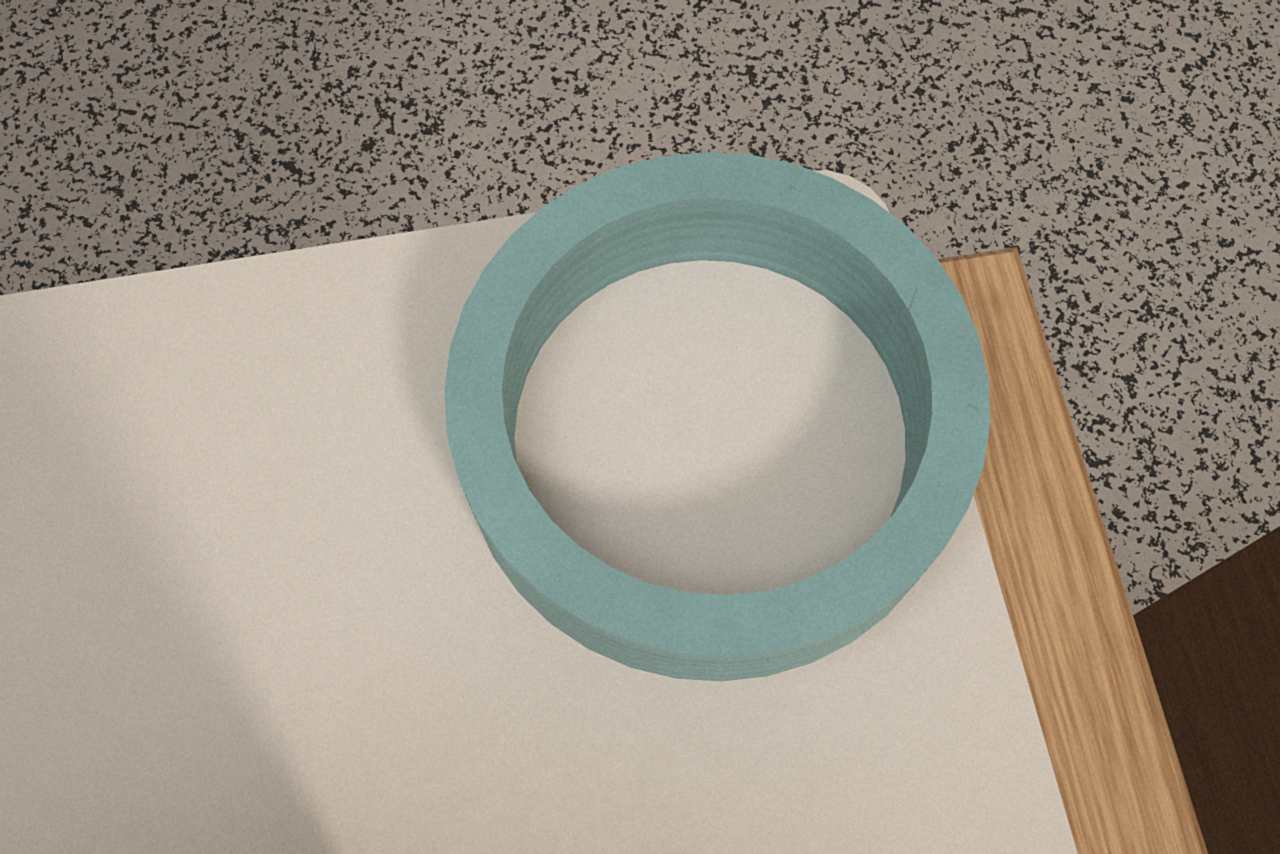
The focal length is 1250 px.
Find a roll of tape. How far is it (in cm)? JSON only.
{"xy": [781, 240], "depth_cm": 24.4}
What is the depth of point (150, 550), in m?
0.235
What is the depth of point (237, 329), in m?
0.251
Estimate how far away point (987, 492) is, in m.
0.239
